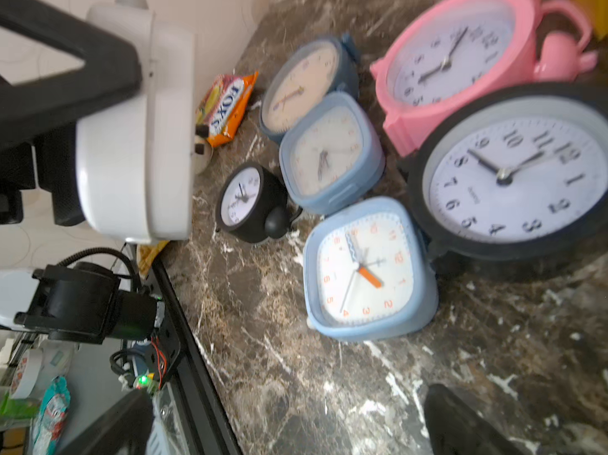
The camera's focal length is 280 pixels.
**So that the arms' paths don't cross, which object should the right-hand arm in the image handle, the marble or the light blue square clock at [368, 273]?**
The marble

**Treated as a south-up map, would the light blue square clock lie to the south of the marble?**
Yes

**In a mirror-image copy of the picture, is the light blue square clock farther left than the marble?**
No

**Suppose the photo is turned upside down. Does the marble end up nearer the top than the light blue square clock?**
Yes

